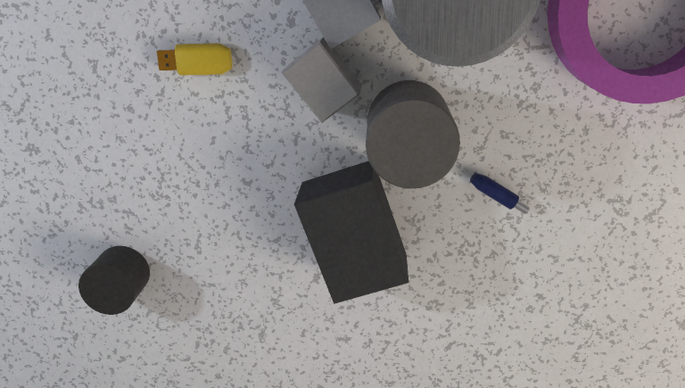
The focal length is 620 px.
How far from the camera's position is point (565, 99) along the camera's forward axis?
38.3 cm

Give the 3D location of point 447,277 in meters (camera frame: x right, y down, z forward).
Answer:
(0.073, 0.058, 0.430)

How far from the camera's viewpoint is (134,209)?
0.43 m

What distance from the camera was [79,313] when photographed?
0.46 metres

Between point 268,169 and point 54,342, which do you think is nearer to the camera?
point 268,169

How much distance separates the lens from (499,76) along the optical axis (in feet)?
1.25

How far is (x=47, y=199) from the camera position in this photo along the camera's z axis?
0.43 meters

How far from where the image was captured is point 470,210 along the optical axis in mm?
412

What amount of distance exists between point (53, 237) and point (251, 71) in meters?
0.19

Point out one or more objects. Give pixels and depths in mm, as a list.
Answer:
- cylinder (411, 135): 338 mm
- can (459, 17): 254 mm
- USB stick (196, 59): 378 mm
- block (323, 79): 353 mm
- plug (498, 193): 396 mm

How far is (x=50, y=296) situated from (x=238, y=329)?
0.455 feet

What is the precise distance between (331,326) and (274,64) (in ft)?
0.62

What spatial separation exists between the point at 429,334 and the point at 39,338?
0.952ft

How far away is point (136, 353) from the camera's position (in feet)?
1.53

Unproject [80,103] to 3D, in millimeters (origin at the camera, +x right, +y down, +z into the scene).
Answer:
(-169, -58, 403)

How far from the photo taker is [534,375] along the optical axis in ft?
1.49
